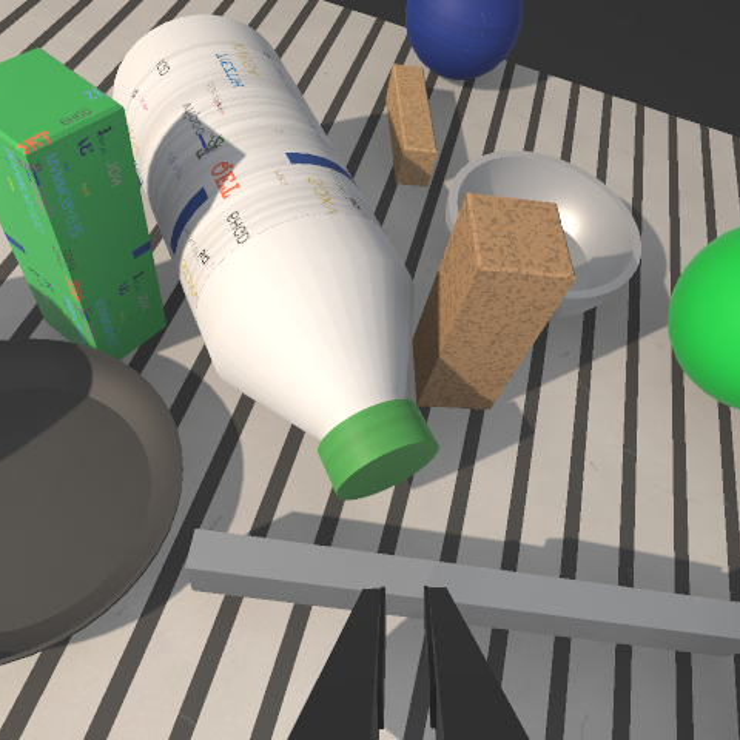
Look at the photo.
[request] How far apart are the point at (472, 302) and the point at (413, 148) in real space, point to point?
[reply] 11.7 centimetres
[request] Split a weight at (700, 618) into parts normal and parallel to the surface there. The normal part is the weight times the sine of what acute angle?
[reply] 90 degrees
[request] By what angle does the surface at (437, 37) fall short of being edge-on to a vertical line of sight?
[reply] 0 degrees
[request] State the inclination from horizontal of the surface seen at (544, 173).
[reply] 81 degrees
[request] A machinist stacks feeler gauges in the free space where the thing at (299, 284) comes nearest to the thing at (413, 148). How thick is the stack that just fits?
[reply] 4.2 centimetres
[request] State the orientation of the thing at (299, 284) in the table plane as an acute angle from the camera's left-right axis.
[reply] 65 degrees
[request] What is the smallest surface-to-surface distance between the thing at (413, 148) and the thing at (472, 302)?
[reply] 8.3 centimetres
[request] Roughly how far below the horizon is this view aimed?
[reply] 57 degrees
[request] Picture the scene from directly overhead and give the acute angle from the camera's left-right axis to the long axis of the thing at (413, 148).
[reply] 86 degrees
